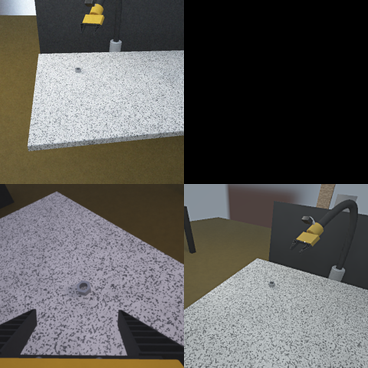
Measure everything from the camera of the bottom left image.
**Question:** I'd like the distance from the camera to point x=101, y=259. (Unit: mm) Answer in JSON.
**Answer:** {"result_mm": 433}

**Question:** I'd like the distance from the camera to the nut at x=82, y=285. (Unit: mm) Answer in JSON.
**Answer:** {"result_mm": 380}

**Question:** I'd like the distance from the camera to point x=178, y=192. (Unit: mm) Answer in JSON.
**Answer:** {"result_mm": 2064}

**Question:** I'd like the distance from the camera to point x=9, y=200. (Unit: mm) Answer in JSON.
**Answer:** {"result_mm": 2366}

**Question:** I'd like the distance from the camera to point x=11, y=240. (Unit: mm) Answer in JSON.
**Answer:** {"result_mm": 531}

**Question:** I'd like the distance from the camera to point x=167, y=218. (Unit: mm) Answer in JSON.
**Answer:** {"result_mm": 1765}

